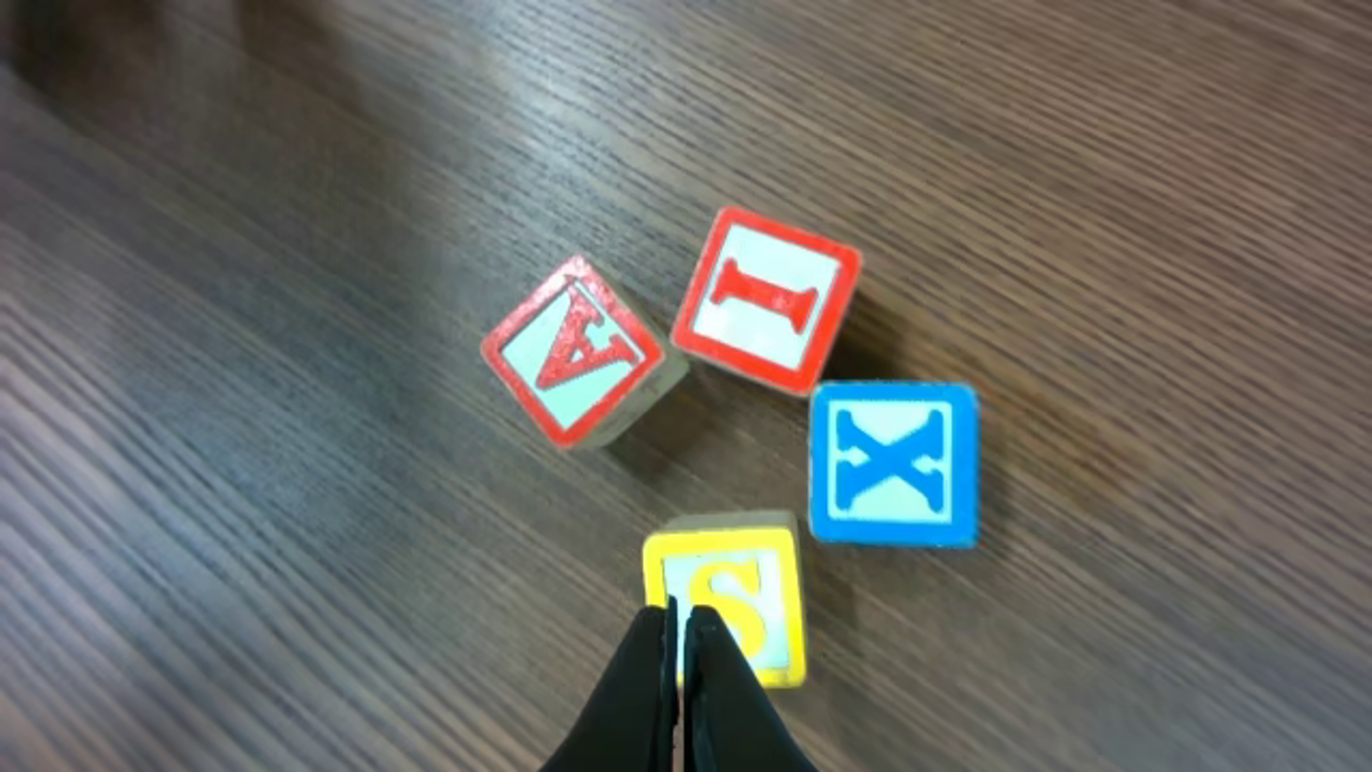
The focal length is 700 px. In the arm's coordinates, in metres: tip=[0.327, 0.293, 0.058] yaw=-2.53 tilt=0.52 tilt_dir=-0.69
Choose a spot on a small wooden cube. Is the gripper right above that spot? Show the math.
Small wooden cube: pixel (721, 558)
Where the gripper would land: (710, 580)
Gap right in the image ≈ 0.001 m
Gap up in the image ≈ 0.004 m
Image right, in the arm's axes = (cos(yaw), sin(yaw)) = (cos(-2.53), sin(-2.53)) = (-0.819, -0.574)
Image up, in the arm's axes = (-sin(yaw), cos(yaw)) = (0.574, -0.819)
Move = gap right × image right + gap up × image up = 0.001 × (-0.819, -0.574) + 0.004 × (0.574, -0.819) = (0.001, -0.004) m
New position = tip + move = (0.327, 0.293) + (0.001, -0.004) = (0.328, 0.289) m
Length of the move = √(0.001² + (-0.004)²) = 0.004 m
Lined up (within 0.02 m)? 0.004 < 0.02, so yes
